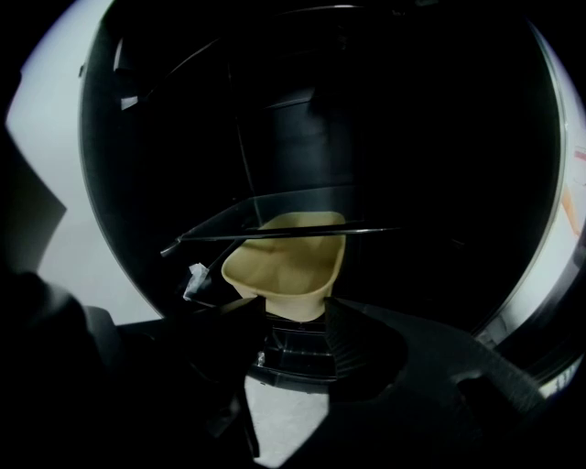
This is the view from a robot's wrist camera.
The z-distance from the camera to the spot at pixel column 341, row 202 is 0.31 metres.
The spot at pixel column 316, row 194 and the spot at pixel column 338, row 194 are 0.05 metres apart.
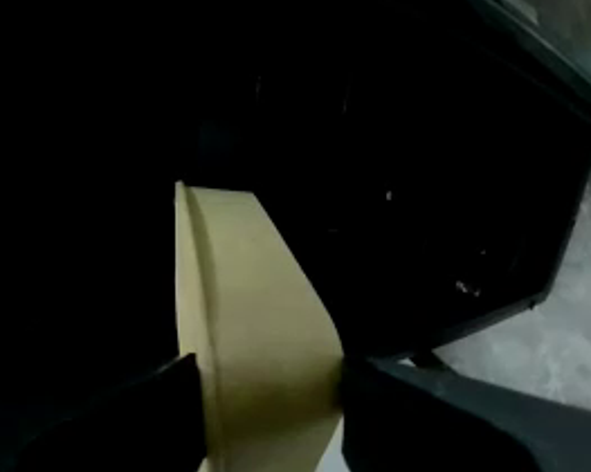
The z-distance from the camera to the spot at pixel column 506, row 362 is 0.73 metres.
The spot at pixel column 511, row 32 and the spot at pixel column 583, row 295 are 0.62 metres apart.
